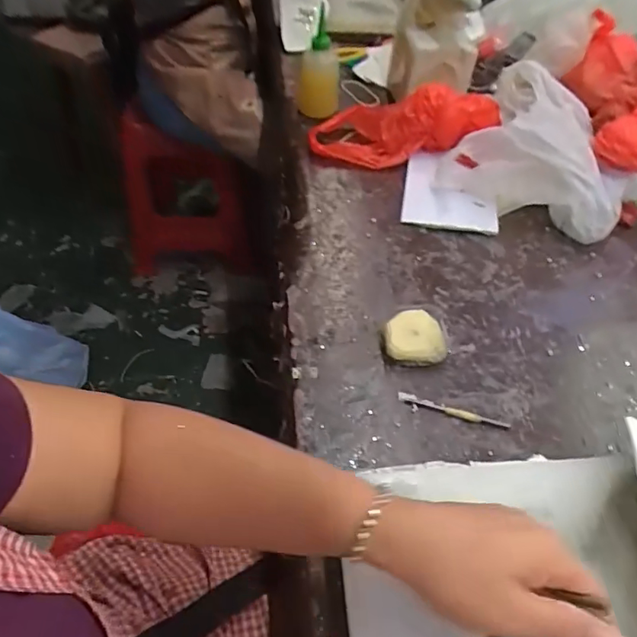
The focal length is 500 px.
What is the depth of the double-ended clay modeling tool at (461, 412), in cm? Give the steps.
Opposite edges: (397, 395), (509, 429)
Real size across the line of sight: about 11.3 cm
Apparent size = sqrt((509 - 397)^2 + (429 - 395)^2) = 117 px
Distance from the camera = focal length * real size / apparent size = 500 * 11.3 / 117 = 48.3 cm
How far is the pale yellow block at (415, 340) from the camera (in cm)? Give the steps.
Opposite edges: (382, 337), (445, 337)
Real size across the line of sight: about 6.6 cm
Apparent size = 445 - 382 = 63 px
Distance from the camera = focal length * real size / apparent size = 500 * 6.6 / 63 = 52.4 cm
